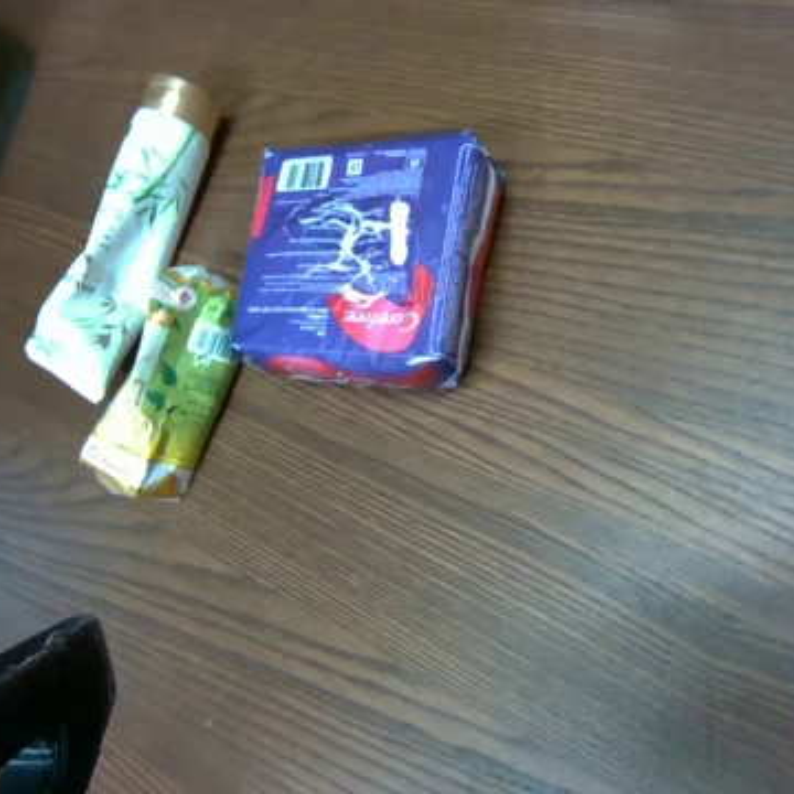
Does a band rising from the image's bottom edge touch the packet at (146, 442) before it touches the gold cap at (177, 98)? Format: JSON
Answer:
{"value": "yes"}
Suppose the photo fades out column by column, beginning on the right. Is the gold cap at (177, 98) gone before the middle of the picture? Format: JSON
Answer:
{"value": "no"}
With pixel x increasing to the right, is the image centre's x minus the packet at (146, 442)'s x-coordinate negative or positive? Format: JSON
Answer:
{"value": "positive"}
